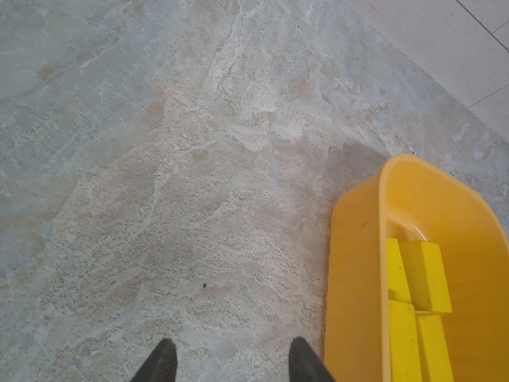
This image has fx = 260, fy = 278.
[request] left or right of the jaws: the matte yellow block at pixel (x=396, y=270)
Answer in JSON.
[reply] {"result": "right"}
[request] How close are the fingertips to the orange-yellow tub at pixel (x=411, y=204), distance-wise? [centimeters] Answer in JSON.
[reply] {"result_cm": 24.4}
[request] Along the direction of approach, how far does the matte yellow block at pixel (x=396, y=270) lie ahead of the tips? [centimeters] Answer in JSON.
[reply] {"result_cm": 11.6}
